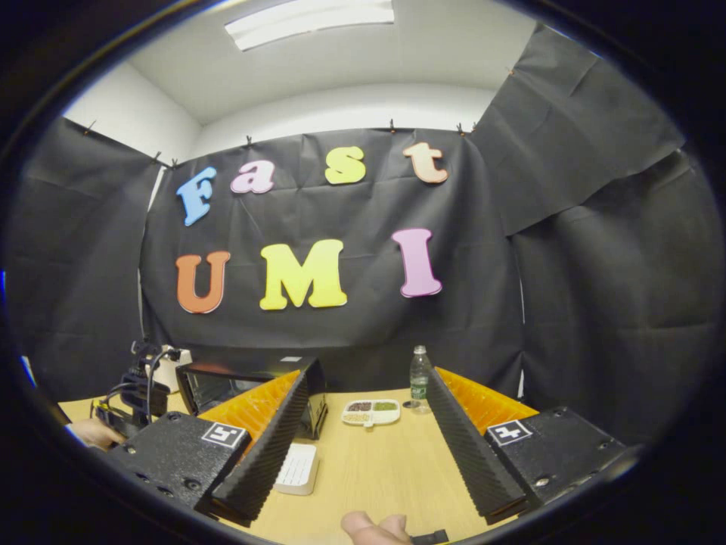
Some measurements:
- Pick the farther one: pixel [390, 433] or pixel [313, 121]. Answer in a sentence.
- In terms of distance to the camera, between pixel [390, 433] and pixel [313, 121] the larger belongs to pixel [313, 121].
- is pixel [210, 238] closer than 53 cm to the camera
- No.
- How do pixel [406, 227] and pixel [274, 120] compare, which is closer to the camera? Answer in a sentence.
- The nearer to the camera, of pixel [406, 227] and pixel [274, 120], is pixel [406, 227].
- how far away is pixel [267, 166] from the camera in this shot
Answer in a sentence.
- The distance from the camera to pixel [267, 166] is 100.1 cm.
